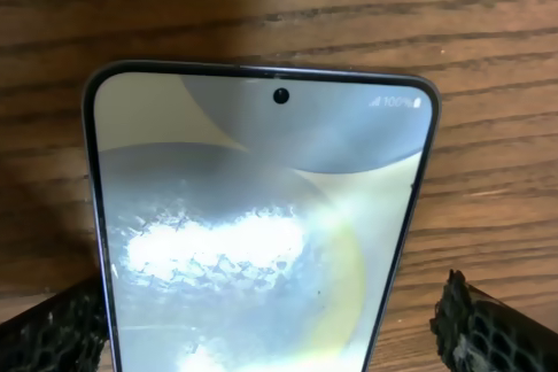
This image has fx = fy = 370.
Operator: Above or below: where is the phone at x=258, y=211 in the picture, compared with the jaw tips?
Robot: above
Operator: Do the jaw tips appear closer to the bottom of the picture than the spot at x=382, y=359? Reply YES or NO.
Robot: NO
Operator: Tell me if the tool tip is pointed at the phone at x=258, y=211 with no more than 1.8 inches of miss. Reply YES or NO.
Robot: YES
